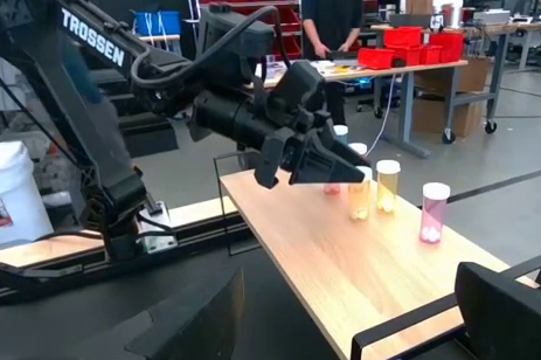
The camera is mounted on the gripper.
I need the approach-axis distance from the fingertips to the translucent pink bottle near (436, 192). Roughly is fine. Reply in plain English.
Measured along the approach axis, the fingertips are short of the translucent pink bottle near (436, 192) by 27 cm.
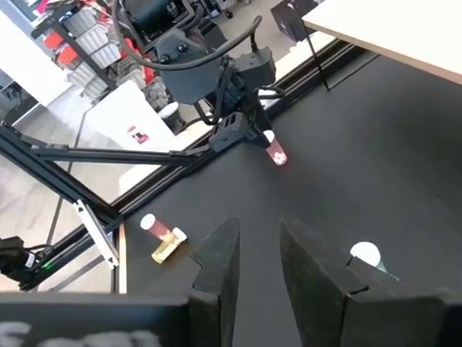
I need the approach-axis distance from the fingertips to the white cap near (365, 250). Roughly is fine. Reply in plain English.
Measured along the approach axis, the fingertips are short of the white cap near (365, 250) by 16 cm.
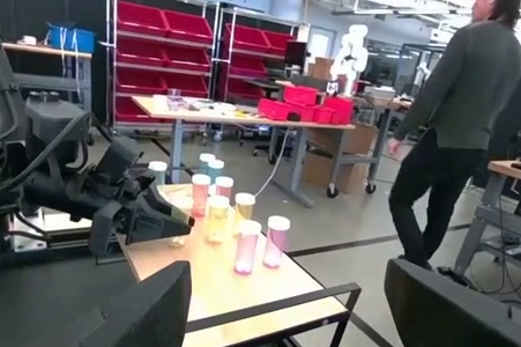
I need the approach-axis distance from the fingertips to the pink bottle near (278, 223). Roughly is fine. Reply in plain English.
Measured along the approach axis, the fingertips are short of the pink bottle near (278, 223) by 32 cm.
